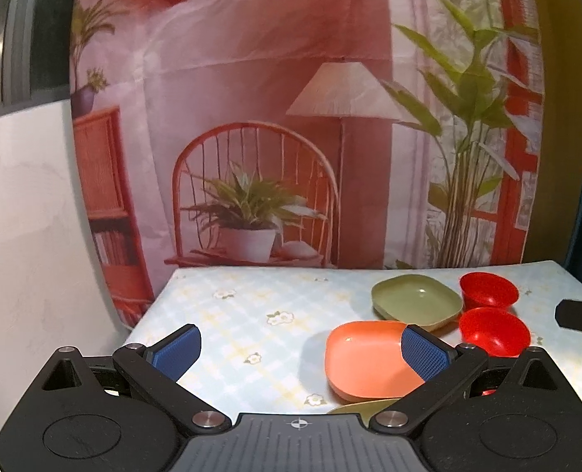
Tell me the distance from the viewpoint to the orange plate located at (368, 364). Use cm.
39.6 centimetres
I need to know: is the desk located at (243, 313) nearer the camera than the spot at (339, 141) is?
Yes
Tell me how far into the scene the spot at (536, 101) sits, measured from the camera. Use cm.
51.2 centimetres
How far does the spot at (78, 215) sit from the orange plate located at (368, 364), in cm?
99.2 centimetres
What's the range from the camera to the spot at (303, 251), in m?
0.756 metres
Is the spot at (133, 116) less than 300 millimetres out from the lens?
No
